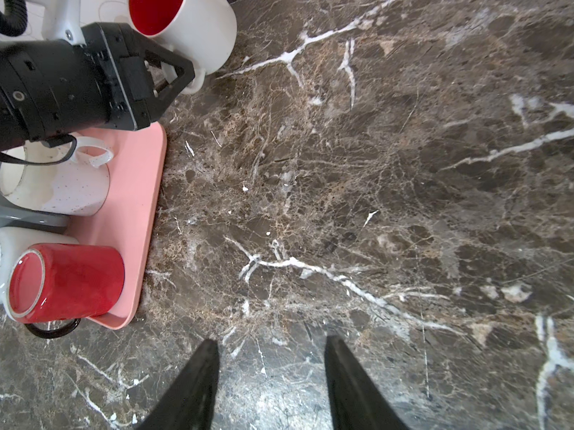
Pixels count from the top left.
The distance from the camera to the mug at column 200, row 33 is 23 cm.
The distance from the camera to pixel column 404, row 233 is 21 cm.
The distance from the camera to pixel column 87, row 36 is 16 cm.
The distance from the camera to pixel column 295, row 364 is 23 cm.
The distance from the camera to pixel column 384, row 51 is 24 cm.
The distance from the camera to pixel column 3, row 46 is 13 cm.
